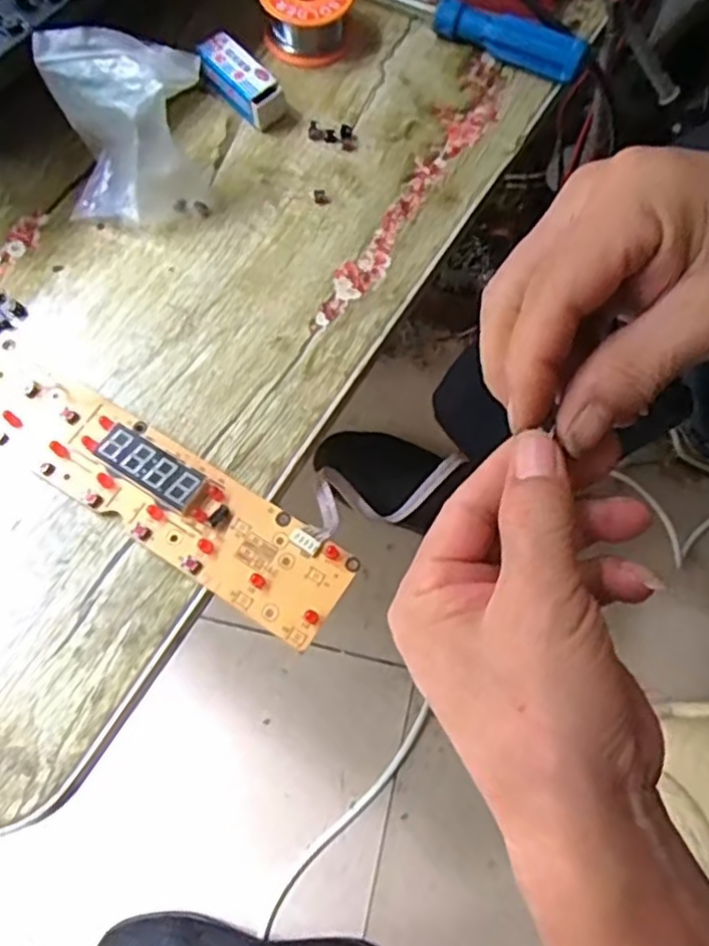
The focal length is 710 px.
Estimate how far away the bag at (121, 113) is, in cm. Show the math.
Endpoints: (121, 31), (121, 222)
Physical size ≈ 9.4 cm
Size in the image = 222 − 31 = 191 px
Distance from the camera = focal length × physical size ÷ size in the image = 710 × 9.4 ÷ 191 = 34.9 cm
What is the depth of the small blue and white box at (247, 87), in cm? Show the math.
Endpoints: (198, 45), (281, 119)
Physical size ≈ 6.2 cm
Size in the image = √((281 − 198)² + (119 − 45)²) = 111 px
Distance from the camera = focal length × physical size ÷ size in the image = 710 × 6.2 ÷ 111 = 39.7 cm
